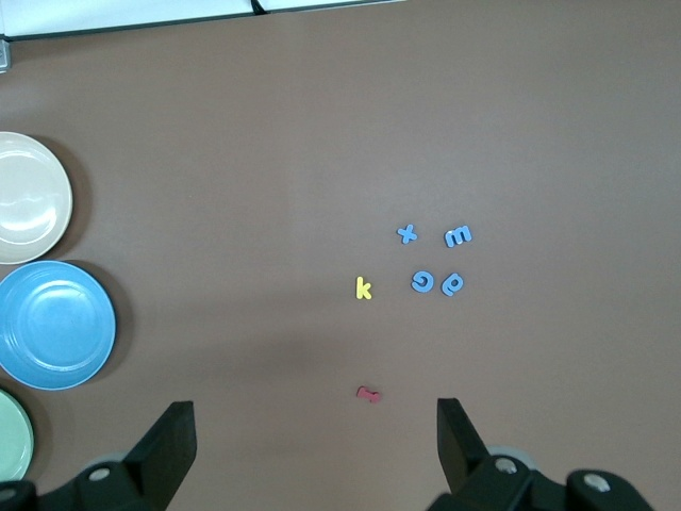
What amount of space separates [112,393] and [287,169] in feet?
1.476

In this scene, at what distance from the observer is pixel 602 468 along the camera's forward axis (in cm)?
62.8

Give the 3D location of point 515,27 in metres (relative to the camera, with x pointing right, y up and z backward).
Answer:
(0.253, 0.338, -0.598)

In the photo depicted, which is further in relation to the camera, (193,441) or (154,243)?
(154,243)

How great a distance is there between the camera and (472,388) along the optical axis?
2.063ft

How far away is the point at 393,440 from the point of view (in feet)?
2.089

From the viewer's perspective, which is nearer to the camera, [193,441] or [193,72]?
[193,441]

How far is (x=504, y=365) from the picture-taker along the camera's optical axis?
626 millimetres

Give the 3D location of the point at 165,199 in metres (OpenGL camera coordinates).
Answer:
(-0.273, 0.088, -0.630)

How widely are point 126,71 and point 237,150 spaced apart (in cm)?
21.0

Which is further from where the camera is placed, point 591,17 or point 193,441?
point 591,17

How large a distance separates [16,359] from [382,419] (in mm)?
579

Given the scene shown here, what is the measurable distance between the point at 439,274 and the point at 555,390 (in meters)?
0.253

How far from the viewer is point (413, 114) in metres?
0.611

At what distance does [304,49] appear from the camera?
611mm

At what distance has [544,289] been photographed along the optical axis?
618 millimetres

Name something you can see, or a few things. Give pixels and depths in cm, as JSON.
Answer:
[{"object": "blue plate", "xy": [53, 325], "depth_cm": 64.2}]

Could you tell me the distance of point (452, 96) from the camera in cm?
60.8
